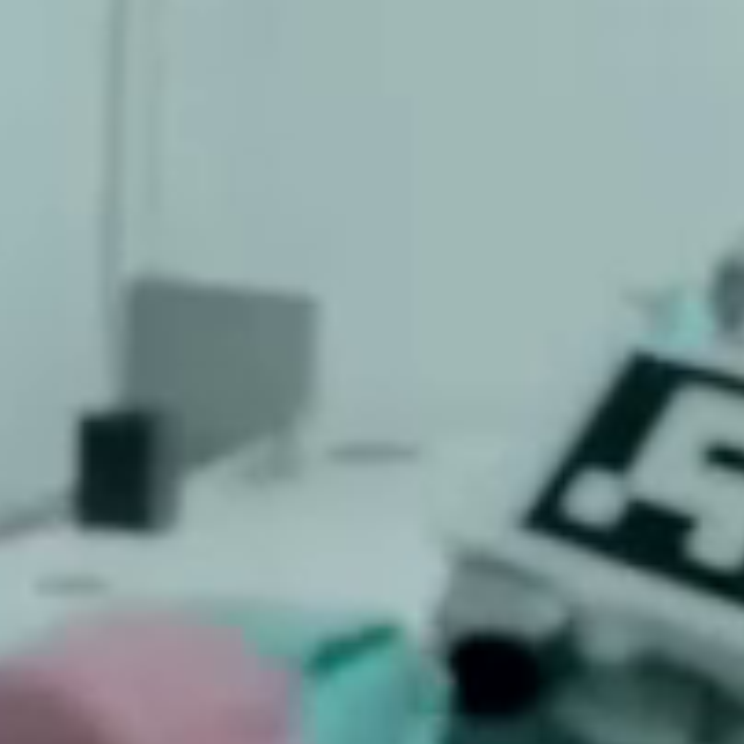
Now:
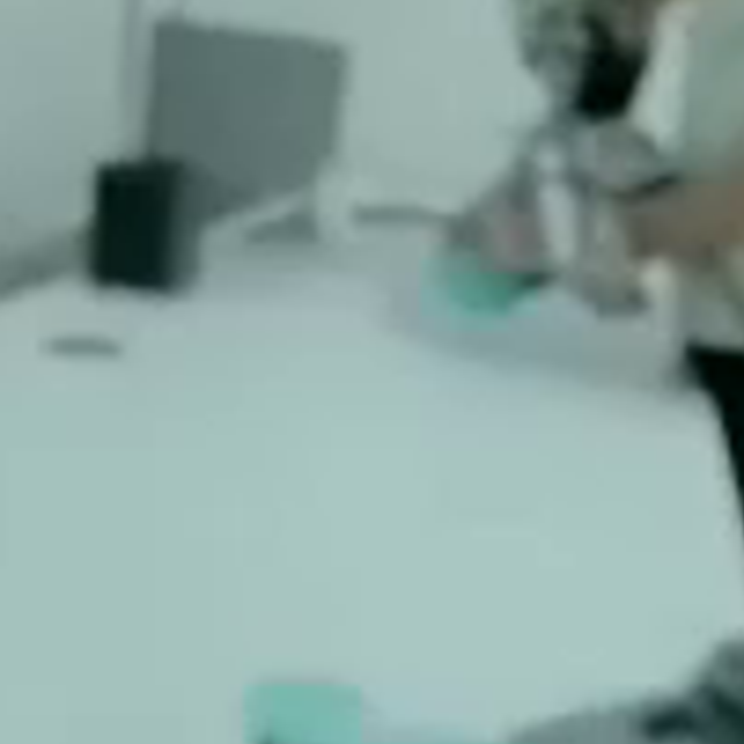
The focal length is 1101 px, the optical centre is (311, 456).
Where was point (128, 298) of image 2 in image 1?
[116, 538]
